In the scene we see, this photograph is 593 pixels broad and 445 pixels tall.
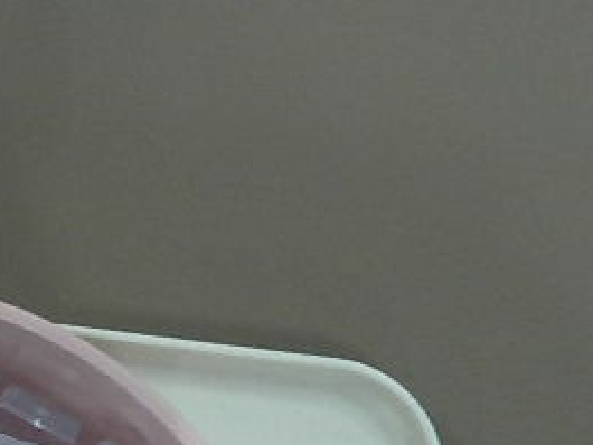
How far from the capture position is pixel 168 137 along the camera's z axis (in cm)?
32.2

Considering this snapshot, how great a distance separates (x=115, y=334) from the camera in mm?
308

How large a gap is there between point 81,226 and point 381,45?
0.352ft

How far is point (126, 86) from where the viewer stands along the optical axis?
0.32 metres

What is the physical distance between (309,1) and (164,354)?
0.12 meters

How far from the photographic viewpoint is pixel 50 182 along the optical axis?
1.041 feet

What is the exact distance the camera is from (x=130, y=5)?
1.074 ft

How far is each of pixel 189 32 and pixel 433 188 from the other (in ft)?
0.29

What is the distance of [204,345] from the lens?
0.31 metres

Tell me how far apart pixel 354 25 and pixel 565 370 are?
12.3cm

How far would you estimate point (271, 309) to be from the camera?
0.32m

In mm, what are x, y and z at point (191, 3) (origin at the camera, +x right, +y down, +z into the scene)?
(-33, -67, 329)

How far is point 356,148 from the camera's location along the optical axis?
32.5 centimetres

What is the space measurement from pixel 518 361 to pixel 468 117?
76 millimetres

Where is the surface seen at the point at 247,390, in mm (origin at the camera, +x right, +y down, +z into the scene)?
(-15, 50, 310)

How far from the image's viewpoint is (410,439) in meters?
0.31

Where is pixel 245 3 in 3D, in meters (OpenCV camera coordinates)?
(-0.016, -0.067, 0.330)

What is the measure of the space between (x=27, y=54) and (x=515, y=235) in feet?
0.52
